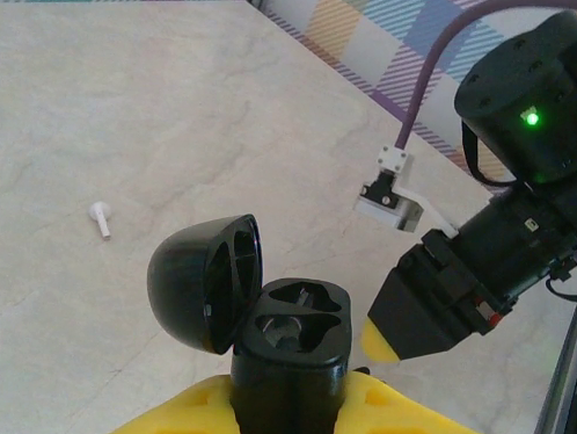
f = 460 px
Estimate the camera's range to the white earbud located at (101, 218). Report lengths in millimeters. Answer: 353 mm.
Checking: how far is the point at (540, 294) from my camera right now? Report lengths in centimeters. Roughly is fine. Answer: 54 cm.
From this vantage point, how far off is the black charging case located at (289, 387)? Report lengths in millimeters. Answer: 70 mm.
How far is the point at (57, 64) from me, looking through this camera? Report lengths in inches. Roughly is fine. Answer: 19 in.
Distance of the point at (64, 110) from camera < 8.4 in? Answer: No.
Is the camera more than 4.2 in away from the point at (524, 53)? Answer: Yes.
